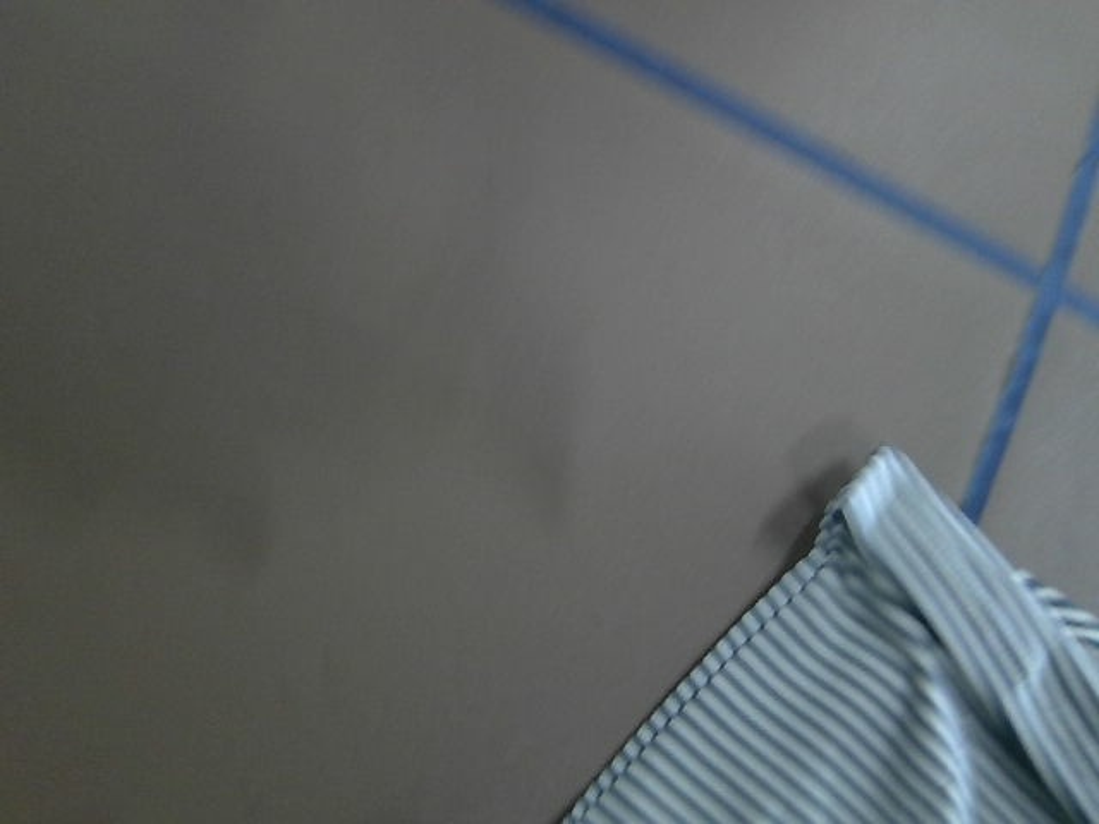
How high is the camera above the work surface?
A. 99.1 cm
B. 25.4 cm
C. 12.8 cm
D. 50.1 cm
B. 25.4 cm
